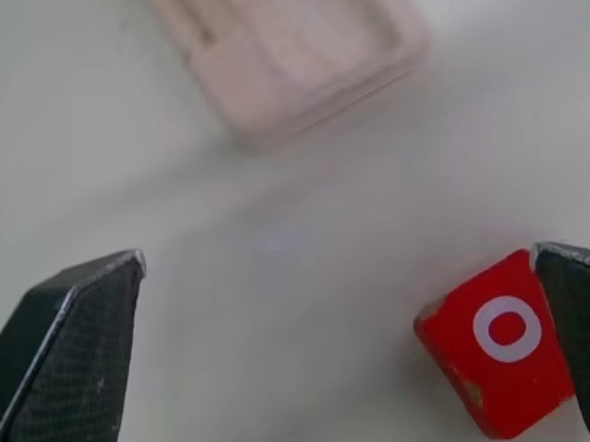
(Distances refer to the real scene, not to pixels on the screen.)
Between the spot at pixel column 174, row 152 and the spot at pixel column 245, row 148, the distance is 18 mm.
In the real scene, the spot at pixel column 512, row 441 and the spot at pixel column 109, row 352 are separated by 80 mm, point to point.
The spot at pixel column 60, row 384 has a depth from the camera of 66 mm.
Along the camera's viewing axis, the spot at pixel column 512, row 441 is 113 mm out.
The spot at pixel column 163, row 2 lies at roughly 161 mm from the camera.
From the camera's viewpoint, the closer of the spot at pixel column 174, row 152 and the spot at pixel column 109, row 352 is the spot at pixel column 109, row 352.
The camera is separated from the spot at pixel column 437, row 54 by 151 mm.
